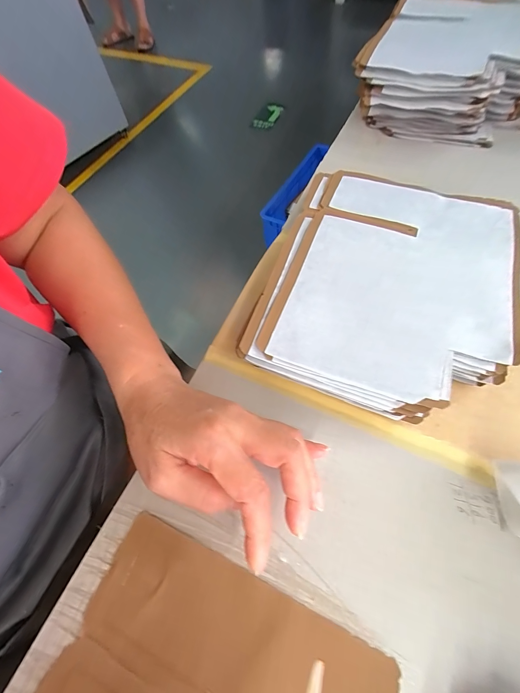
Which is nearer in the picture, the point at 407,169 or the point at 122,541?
the point at 122,541

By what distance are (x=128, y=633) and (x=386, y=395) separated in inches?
9.15

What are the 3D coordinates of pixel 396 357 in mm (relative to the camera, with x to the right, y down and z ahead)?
(108, 8, 238)

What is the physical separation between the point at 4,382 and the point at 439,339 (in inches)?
12.14

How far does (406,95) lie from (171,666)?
58.8cm

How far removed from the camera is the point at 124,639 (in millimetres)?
199

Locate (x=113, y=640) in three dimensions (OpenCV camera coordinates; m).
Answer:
(-0.093, 0.187, 0.200)

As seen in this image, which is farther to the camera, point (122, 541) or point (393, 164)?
point (393, 164)

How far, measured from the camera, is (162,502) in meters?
0.235

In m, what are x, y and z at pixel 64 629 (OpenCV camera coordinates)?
(-0.126, 0.183, 0.204)

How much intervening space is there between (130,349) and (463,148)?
501 millimetres

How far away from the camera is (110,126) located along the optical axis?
1597 millimetres

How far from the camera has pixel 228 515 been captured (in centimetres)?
22.8

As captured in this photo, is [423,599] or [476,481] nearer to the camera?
[423,599]

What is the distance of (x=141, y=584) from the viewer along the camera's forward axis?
0.211 m

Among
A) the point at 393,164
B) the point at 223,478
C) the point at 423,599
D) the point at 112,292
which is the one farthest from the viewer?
the point at 393,164

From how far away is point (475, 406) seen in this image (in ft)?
0.825

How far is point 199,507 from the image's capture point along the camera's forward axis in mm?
192

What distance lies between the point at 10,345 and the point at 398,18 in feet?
2.072

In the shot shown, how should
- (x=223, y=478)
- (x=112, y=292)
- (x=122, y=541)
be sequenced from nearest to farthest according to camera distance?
(x=223, y=478)
(x=122, y=541)
(x=112, y=292)

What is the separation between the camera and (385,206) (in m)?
0.309

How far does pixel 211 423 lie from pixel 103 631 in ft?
0.509

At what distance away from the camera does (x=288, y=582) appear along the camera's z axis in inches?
8.17
